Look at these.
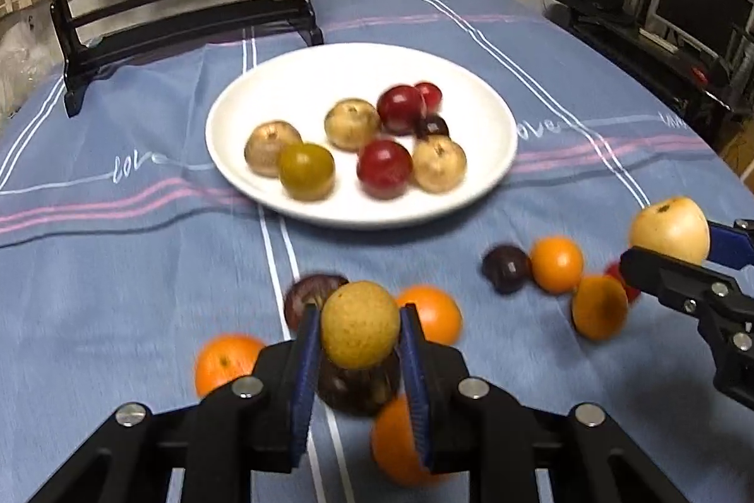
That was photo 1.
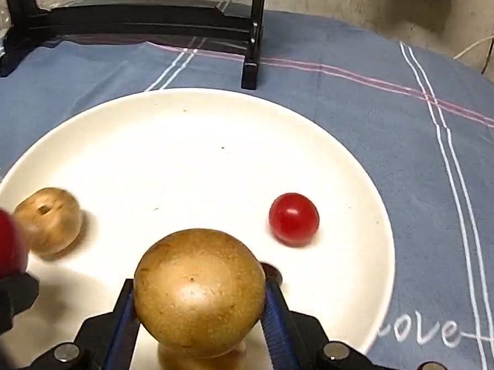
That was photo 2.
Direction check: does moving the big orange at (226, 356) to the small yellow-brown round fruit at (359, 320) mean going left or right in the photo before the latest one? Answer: right
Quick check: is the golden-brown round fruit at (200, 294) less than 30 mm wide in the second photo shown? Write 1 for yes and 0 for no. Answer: 0
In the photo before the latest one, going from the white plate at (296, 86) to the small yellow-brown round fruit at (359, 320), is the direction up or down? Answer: down
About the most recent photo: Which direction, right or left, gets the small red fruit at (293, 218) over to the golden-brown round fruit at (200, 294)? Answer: left
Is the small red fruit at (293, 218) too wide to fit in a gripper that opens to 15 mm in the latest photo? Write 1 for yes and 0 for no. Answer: 1
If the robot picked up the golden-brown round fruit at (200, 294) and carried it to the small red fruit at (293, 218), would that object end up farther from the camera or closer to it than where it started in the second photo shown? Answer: farther
